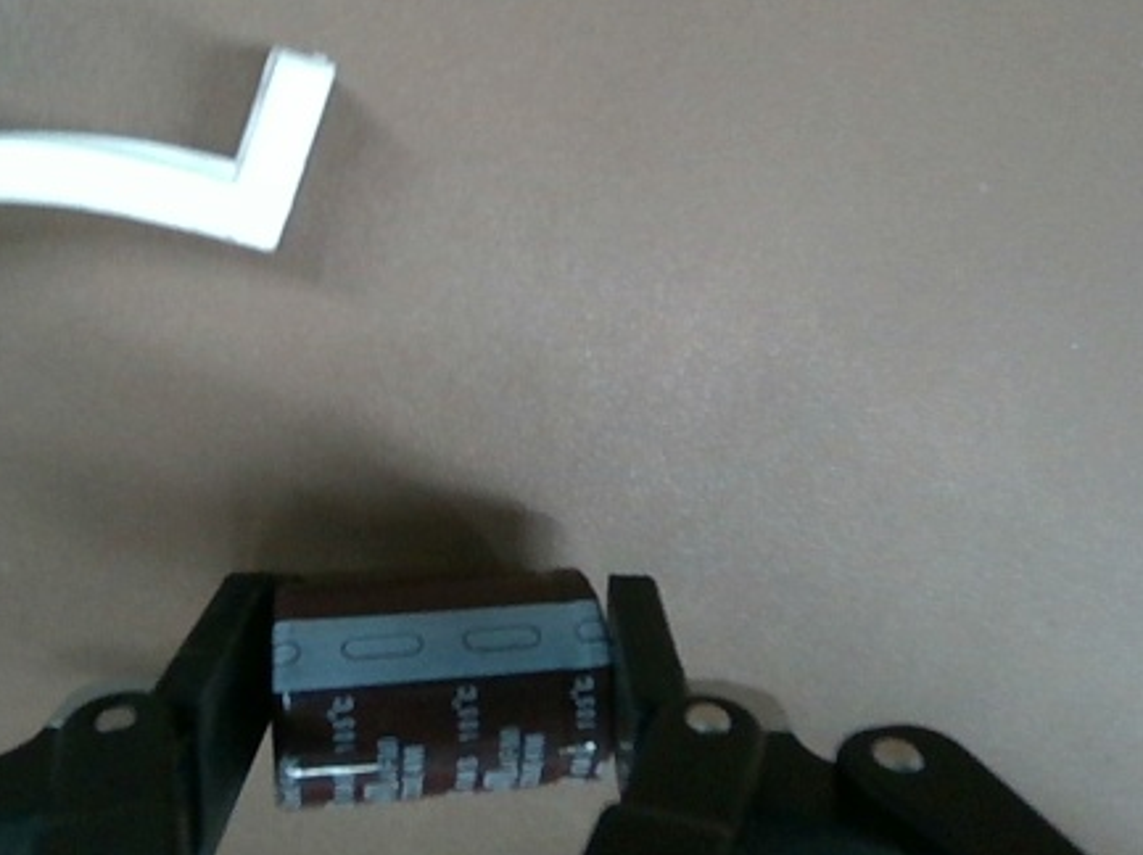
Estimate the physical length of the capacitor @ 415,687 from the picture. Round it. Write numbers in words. Four centimetres.
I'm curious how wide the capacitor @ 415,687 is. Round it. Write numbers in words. Three centimetres.
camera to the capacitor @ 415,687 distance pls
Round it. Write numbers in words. Thirteen centimetres.
